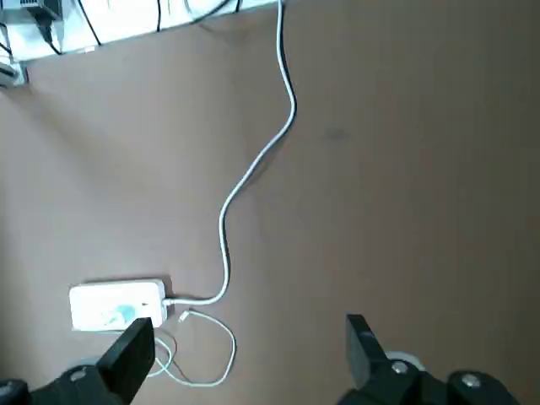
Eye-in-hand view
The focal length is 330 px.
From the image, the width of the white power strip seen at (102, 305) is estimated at 93 millimetres.
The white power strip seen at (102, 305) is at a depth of 630 millimetres.
